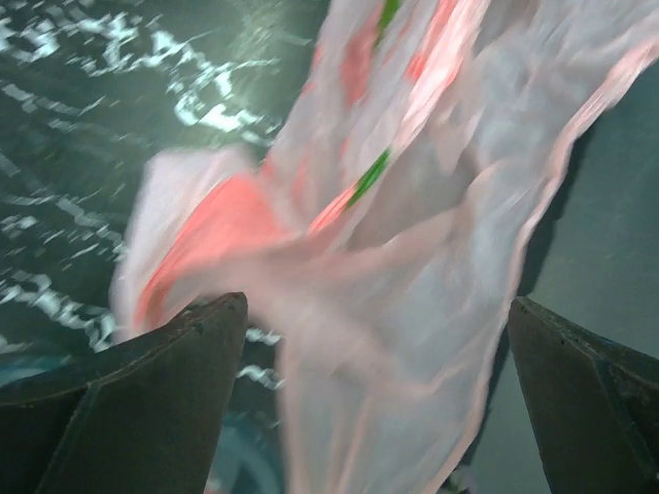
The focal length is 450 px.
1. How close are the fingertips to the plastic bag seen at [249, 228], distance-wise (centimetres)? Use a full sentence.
From the fingertips, the distance to the plastic bag seen at [249, 228] comes to 24.2 cm.
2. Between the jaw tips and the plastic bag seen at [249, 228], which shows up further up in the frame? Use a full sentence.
The plastic bag seen at [249, 228] is further up in the frame.
